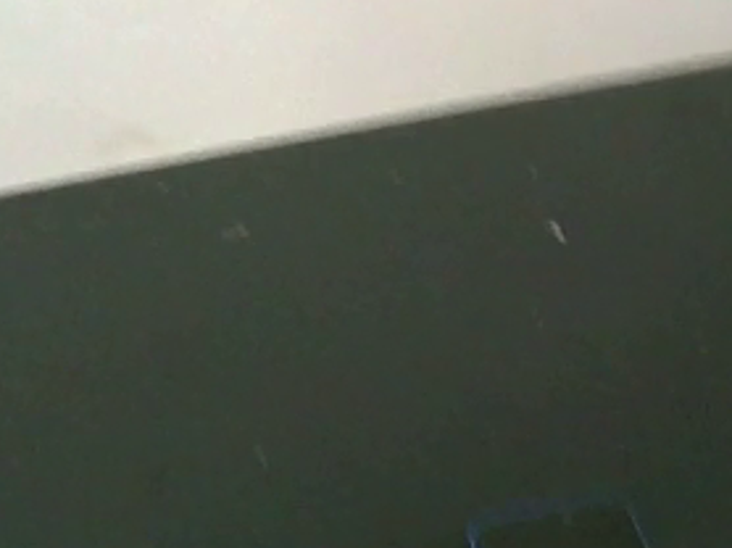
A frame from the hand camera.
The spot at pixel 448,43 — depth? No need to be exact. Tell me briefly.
The spot at pixel 448,43 sits about 65 centimetres away.
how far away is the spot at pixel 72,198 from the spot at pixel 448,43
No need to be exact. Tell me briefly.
roughly 24 centimetres
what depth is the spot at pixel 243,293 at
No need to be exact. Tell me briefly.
About 54 centimetres.
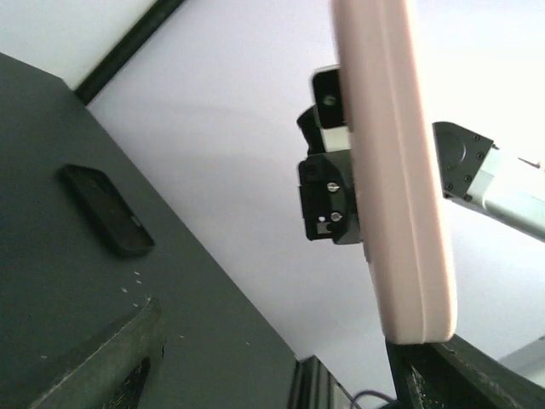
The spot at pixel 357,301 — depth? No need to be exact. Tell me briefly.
The spot at pixel 357,301 sits about 66 centimetres away.
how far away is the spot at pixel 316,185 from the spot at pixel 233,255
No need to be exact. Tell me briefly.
roughly 46 centimetres
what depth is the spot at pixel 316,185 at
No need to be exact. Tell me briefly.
About 26 centimetres.
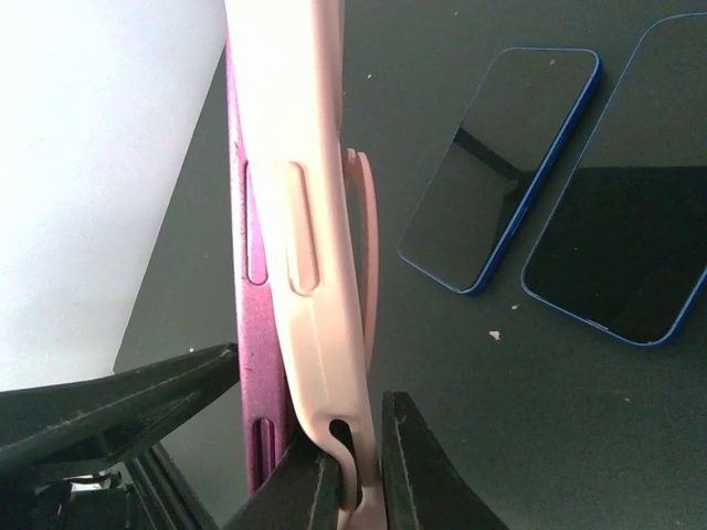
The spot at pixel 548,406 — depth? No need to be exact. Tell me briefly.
The spot at pixel 548,406 sits about 20 centimetres away.
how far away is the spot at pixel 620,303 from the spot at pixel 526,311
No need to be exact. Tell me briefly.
roughly 5 centimetres
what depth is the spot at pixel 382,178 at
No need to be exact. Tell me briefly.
About 33 centimetres.
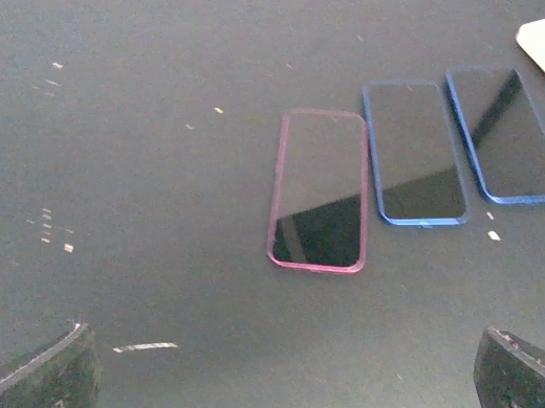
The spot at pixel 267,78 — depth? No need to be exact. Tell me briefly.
The spot at pixel 267,78 sits about 40 centimetres away.
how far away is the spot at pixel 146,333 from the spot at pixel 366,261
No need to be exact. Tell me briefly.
roughly 17 centimetres
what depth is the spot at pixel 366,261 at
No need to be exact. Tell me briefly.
About 31 centimetres.
